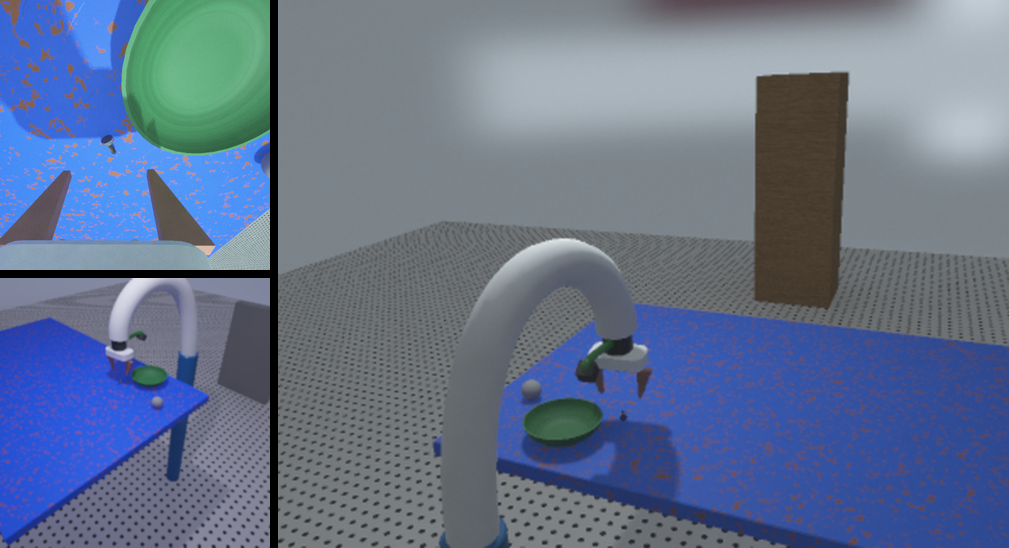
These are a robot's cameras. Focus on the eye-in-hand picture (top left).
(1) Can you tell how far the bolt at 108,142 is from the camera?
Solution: 16 centimetres
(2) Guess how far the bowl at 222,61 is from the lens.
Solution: 14 centimetres
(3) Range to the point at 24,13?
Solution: 10 centimetres
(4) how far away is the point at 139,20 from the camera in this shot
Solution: 9 centimetres
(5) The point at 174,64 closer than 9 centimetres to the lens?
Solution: No
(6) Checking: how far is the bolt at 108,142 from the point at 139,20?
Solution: 11 centimetres
